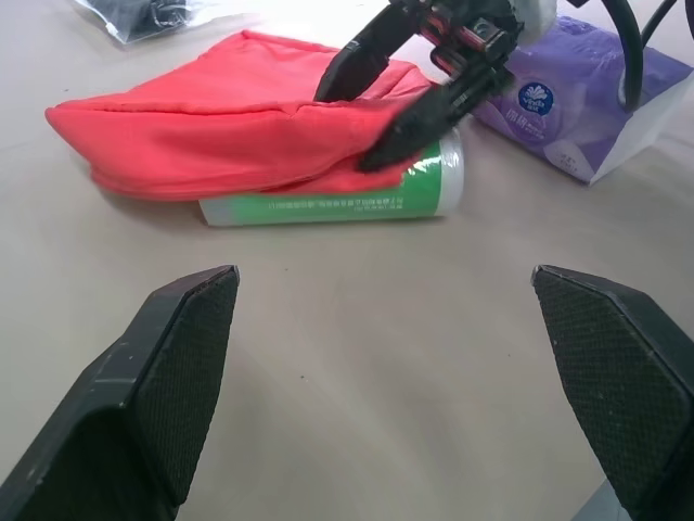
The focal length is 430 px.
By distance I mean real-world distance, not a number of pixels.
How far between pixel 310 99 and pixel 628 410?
23.7 cm

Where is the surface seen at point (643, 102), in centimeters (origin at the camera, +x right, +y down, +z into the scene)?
(16.5, -8.9, 23.5)

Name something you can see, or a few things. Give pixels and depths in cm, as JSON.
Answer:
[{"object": "green cylindrical bottle", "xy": [326, 202], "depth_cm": 22.9}]

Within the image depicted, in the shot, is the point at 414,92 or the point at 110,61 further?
the point at 110,61

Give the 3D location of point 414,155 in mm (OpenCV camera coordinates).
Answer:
(35, -55, 219)

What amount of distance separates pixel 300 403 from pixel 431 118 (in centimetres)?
14.4

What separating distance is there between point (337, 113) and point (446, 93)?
0.177 ft

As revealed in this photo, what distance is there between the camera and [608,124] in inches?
9.59

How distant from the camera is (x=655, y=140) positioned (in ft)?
0.991

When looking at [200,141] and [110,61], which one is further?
[110,61]

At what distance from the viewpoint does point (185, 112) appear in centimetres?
20.7

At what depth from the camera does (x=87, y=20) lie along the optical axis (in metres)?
0.436

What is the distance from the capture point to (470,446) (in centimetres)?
15.5

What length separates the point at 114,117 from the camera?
0.212 meters

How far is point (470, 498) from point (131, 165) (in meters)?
0.207

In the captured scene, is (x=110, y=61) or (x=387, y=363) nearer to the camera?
(x=387, y=363)

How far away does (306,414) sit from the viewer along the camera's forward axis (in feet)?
0.537

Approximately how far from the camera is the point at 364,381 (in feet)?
0.570
